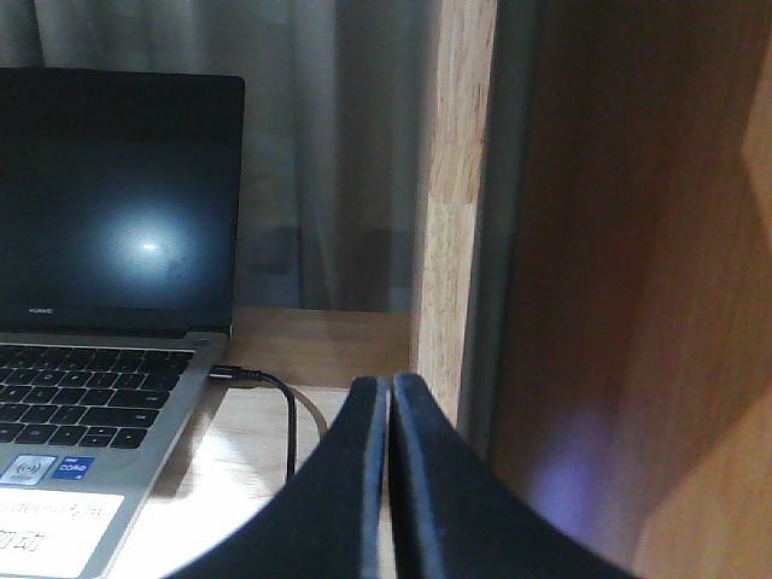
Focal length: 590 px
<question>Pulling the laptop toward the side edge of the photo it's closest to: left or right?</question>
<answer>left</answer>
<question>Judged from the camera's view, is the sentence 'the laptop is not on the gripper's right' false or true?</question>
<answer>true</answer>
